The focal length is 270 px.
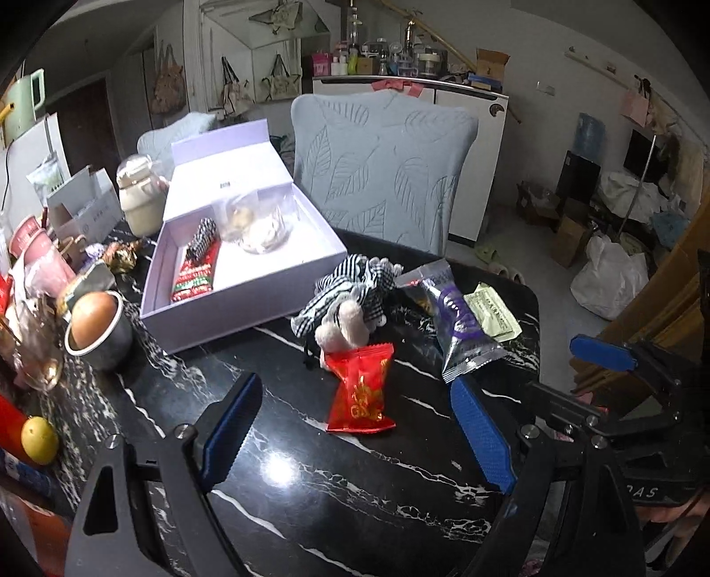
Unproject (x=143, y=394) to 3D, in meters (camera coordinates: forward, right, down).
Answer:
(0.204, -0.214, 0.096)

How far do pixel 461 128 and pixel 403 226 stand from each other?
0.834 ft

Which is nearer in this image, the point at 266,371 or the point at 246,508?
the point at 246,508

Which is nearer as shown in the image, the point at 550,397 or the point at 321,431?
the point at 550,397

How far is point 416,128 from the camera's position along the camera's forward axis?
19.69 inches

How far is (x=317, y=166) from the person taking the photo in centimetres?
60.2

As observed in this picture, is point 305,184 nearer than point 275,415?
No

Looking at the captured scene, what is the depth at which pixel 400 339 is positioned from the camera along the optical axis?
261 millimetres

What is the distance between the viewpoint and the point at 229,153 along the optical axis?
0.47m

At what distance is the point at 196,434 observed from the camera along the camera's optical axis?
68 mm

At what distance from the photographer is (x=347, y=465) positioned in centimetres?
17.7

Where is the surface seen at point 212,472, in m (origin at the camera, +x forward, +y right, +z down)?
(0.060, -0.042, 0.050)

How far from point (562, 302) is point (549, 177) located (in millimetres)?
1370

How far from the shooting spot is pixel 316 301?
0.749ft

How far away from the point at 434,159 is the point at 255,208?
1.250 feet

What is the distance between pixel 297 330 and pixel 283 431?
0.09m

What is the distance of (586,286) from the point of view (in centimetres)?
124.1

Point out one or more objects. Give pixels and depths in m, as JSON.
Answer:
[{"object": "plush toy", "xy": [344, 301], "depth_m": 0.209}, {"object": "open lilac box", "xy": [230, 306], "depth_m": 0.242}, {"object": "blue leaf-patterned cover", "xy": [383, 164], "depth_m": 0.551}, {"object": "pale green packet", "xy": [494, 315], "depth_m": 0.264}, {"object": "red snack packet", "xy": [361, 390], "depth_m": 0.183}]
